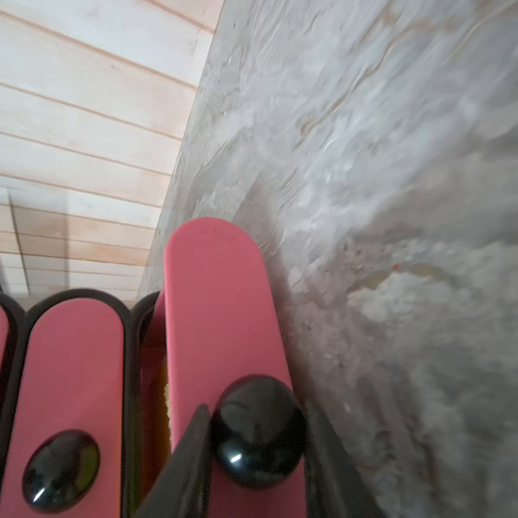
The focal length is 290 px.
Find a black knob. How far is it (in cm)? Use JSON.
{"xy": [62, 468], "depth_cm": 13.6}
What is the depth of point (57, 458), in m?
0.137
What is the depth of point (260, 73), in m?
0.191
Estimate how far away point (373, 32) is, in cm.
10.8
